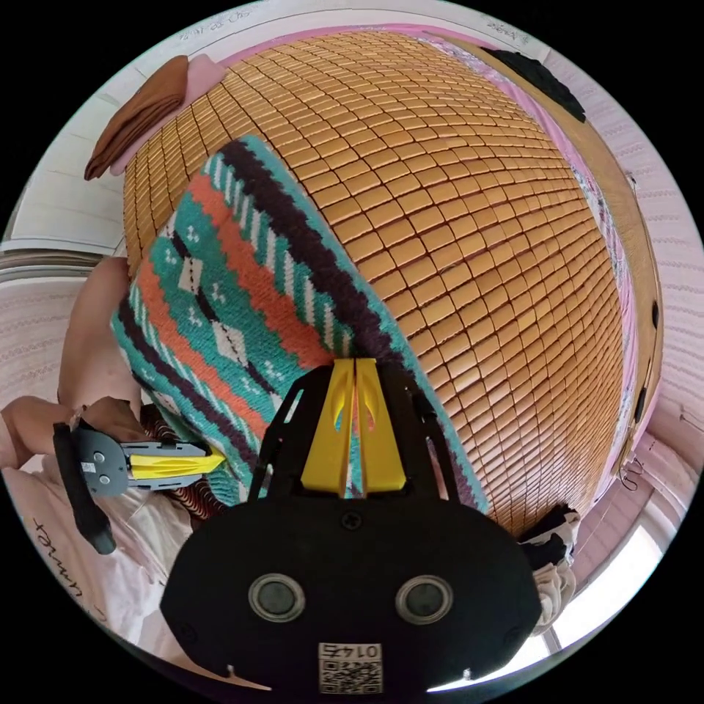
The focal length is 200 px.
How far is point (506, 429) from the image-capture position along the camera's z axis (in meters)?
0.251

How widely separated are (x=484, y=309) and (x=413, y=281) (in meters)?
0.098

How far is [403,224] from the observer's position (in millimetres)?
195

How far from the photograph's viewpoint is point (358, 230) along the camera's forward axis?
192 millimetres

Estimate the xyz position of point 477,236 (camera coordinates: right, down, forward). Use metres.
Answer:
(0.153, -0.151, 0.199)

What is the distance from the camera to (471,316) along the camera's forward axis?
21.8cm

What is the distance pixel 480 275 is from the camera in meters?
0.210

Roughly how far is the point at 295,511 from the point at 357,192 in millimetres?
265

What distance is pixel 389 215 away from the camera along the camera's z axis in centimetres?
19.2

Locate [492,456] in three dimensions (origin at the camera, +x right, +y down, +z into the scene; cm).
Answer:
(21.8, 15.1, 25.8)

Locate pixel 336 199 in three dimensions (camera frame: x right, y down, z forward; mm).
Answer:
(-17, -173, 184)

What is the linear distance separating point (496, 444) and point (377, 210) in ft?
1.159

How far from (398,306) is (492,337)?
0.131m

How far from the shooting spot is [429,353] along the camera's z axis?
0.734 feet

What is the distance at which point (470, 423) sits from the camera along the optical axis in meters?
0.246

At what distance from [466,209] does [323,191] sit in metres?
0.172

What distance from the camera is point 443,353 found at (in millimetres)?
225

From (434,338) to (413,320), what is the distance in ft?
0.107
